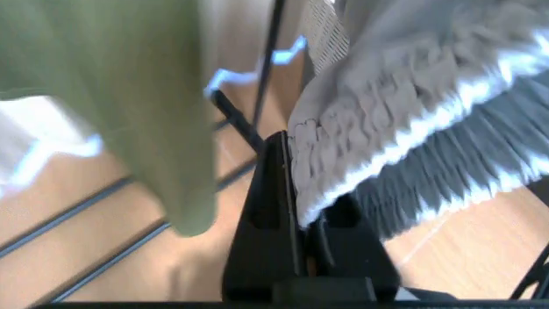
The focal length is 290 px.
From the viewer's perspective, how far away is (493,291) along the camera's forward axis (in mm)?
816

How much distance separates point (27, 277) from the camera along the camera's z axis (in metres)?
0.615

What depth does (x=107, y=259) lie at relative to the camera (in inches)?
25.83

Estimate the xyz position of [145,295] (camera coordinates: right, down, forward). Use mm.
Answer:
(-296, 323, 641)

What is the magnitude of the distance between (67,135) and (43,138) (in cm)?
5.8

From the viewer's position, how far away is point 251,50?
915 mm

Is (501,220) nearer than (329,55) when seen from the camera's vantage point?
No

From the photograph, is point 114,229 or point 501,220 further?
point 501,220

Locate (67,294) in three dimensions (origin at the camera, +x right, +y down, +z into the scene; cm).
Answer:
(-45.1, 30.6, 60.9)

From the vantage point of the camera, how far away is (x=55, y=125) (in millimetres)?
681

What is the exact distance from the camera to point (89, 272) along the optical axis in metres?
0.638

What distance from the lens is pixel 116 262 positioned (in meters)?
0.657

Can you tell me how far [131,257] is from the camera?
0.668 metres

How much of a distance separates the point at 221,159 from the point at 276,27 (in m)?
0.437

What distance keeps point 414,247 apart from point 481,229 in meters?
0.267

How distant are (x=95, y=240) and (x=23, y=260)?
0.480ft

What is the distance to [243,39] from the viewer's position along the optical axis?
862 millimetres

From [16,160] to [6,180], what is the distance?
0.179ft

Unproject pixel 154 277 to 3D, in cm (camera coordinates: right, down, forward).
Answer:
(-28.0, 28.9, 65.7)

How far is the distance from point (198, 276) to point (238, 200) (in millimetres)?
214

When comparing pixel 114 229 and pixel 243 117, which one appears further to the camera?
pixel 243 117
